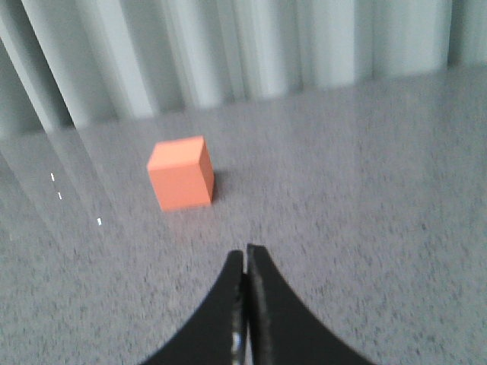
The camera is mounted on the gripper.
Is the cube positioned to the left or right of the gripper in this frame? For the cube, it's left.
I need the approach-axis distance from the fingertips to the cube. The cube: 29.1 centimetres.
